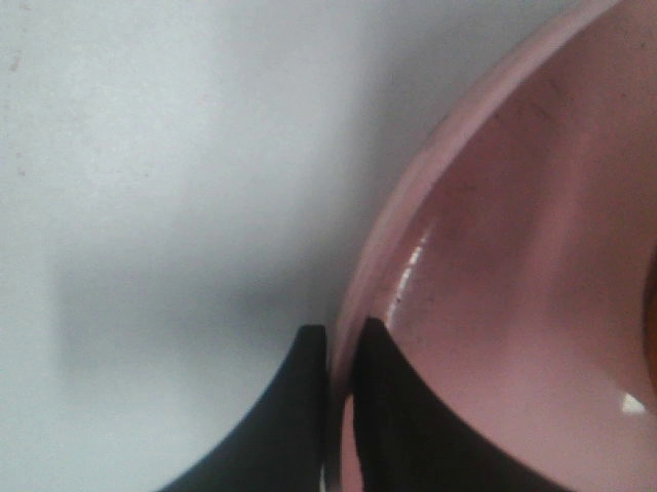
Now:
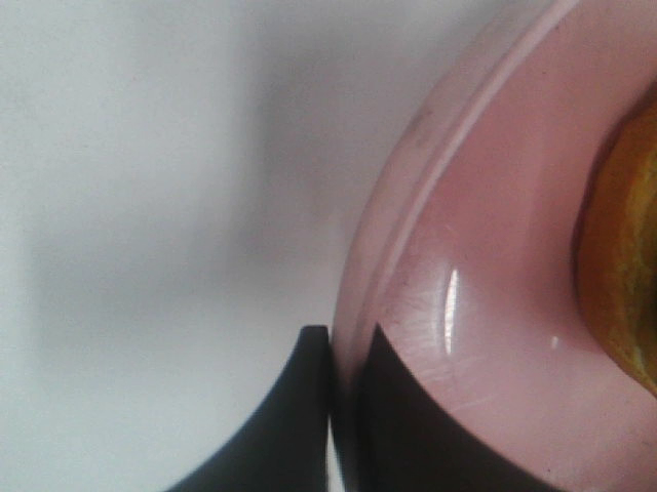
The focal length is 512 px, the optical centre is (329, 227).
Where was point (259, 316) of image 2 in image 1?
hidden
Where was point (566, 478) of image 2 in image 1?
out of view
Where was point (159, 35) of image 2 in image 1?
[231, 53]
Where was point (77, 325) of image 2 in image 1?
[128, 386]
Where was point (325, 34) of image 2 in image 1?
[447, 47]
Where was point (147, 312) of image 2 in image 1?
[204, 379]
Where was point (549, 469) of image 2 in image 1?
out of view
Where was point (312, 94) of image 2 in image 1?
[423, 126]
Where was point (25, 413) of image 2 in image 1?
[71, 473]
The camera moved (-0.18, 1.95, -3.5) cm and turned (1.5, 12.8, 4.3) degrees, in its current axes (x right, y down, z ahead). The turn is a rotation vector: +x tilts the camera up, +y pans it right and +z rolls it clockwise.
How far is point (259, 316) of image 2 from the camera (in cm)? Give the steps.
Same point in image 1: hidden, so can't triangulate
Depth ~ 16.6 cm
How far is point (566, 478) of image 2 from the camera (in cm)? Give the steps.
Same point in image 1: out of view, so can't triangulate
Depth ~ 15.5 cm
